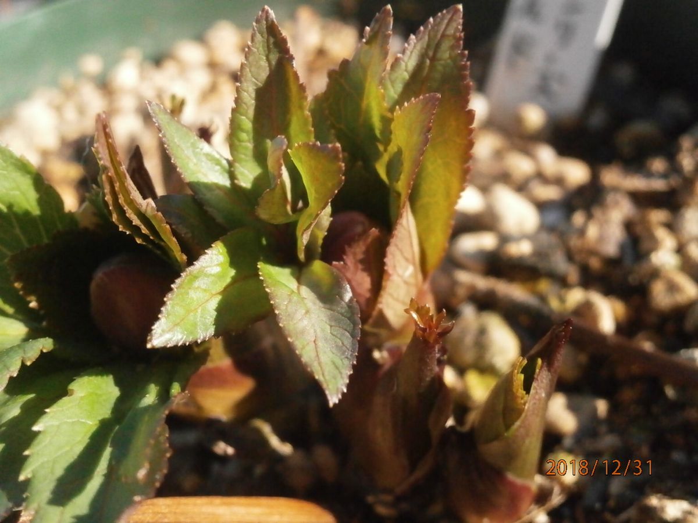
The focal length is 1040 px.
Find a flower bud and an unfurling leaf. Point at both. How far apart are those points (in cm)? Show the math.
Flower bud: pixel (129, 297), depth ≈ 11.5 cm
Unfurling leaf: pixel (448, 125), depth ≈ 11.6 cm
Difference across the image ≈ 4.0 cm
Depth difference = 11.6 − 11.5 = 0.1 cm
Distance = √(difference across the image² + depth difference²) = √(4.0² + 0.1²) = 4.0 cm
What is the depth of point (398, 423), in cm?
11.7
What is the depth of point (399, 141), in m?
0.111
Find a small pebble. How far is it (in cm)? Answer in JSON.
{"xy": [482, 341], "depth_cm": 14.7}
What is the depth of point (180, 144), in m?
0.113
